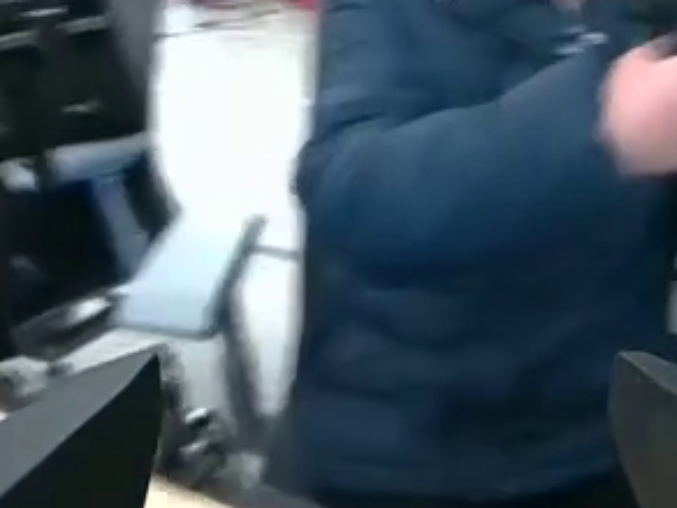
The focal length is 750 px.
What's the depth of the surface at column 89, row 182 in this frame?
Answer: Around 1.197 m.
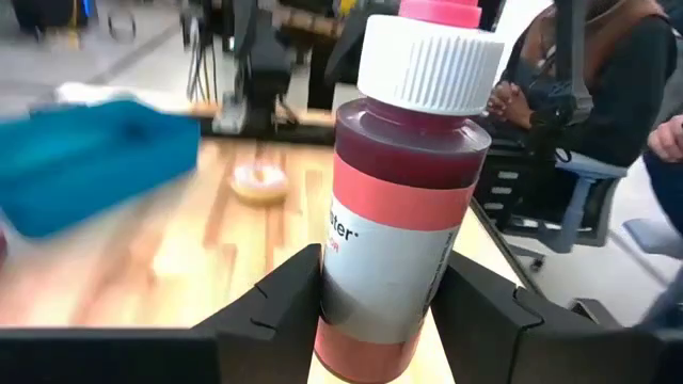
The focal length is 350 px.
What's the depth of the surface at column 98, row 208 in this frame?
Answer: Around 0.422 m.
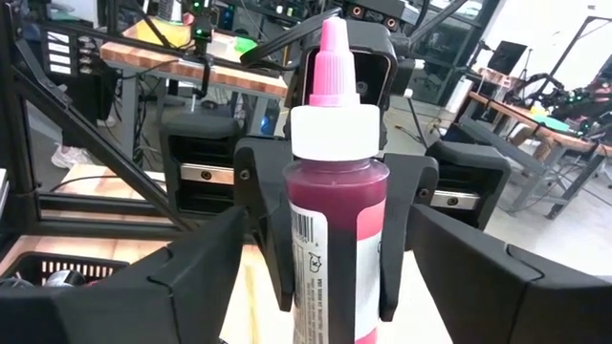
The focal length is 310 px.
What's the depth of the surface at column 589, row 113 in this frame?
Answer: Around 2.855 m.
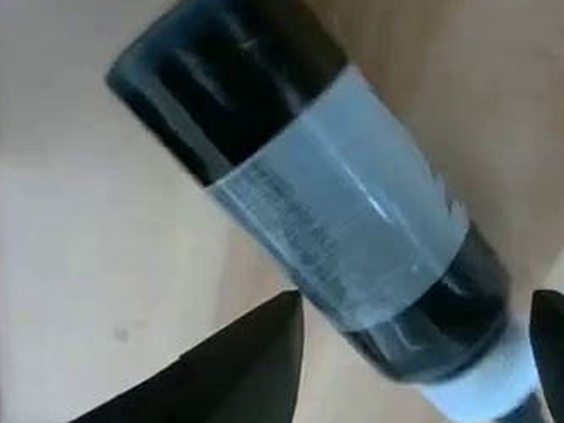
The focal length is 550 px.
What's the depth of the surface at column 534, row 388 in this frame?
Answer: Around 0.103 m.
